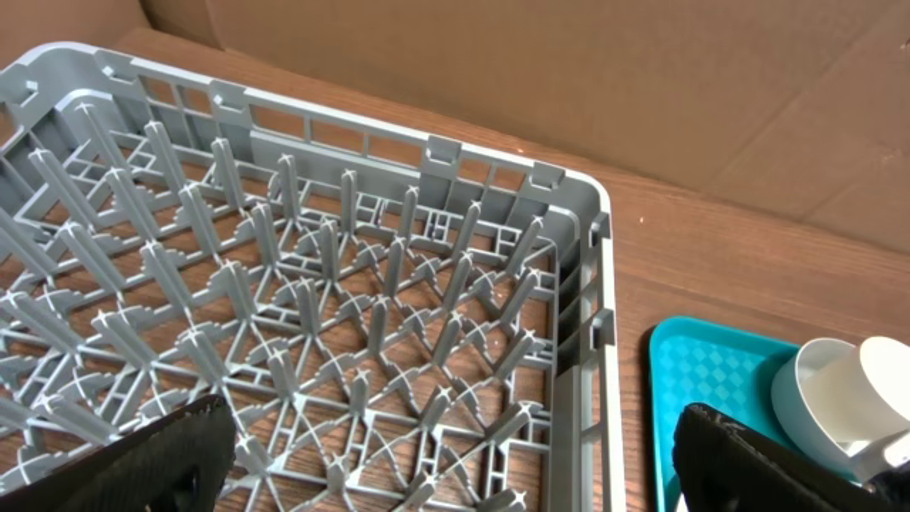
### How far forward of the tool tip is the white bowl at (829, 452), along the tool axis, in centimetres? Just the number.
19.8

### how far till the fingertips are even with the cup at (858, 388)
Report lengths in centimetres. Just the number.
21.4

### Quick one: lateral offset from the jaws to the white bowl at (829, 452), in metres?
right: 0.309

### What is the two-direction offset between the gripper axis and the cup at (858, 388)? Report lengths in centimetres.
right: 32.4; down: 18.5

